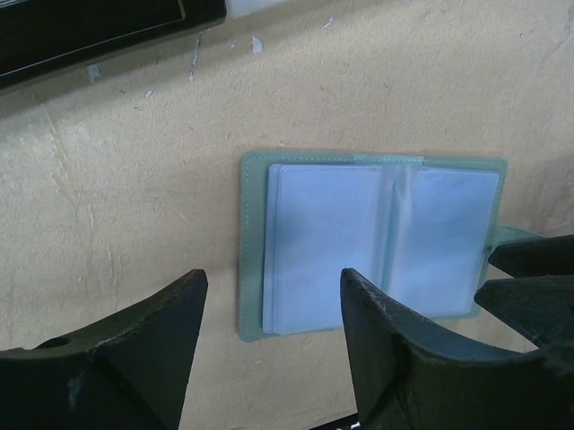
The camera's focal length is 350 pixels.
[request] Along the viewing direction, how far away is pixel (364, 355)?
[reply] 0.103 m.
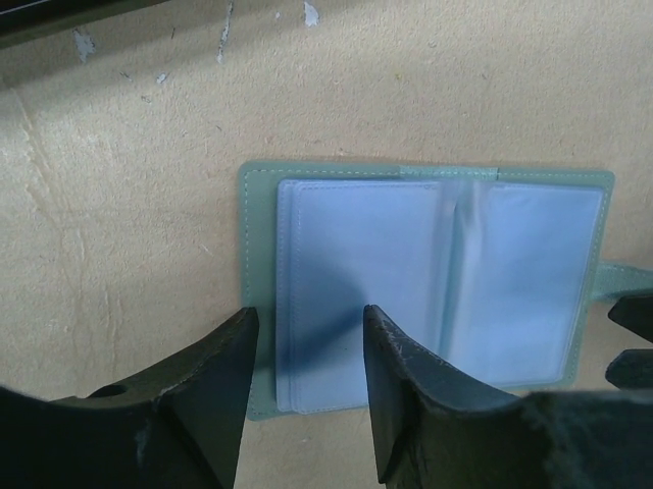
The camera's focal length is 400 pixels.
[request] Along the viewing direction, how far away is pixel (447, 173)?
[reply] 0.157 m.
